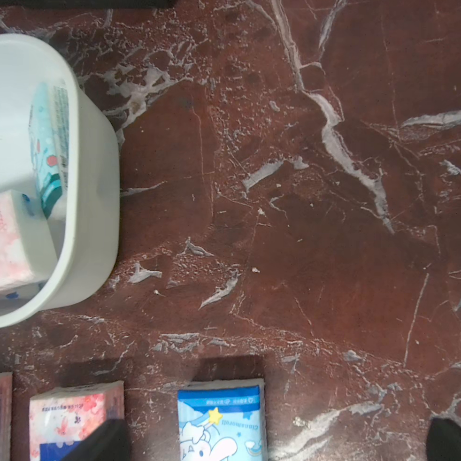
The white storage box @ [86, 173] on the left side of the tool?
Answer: Yep.
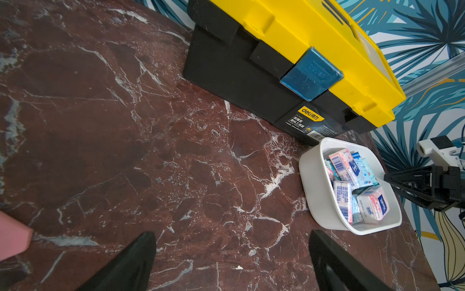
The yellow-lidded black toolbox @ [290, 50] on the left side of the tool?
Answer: Nope.
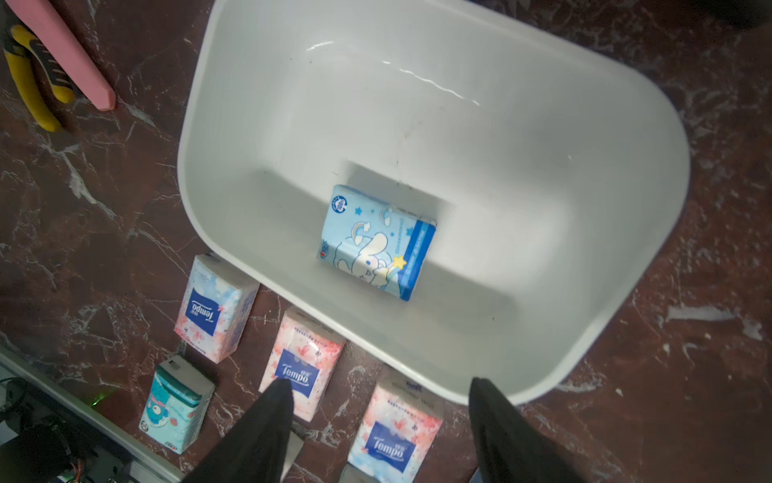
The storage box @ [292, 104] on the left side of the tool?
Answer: Yep.
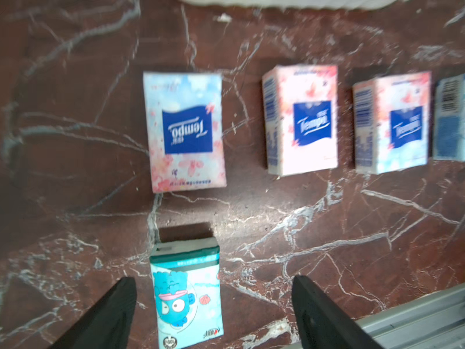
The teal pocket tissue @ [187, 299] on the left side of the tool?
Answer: Yep.
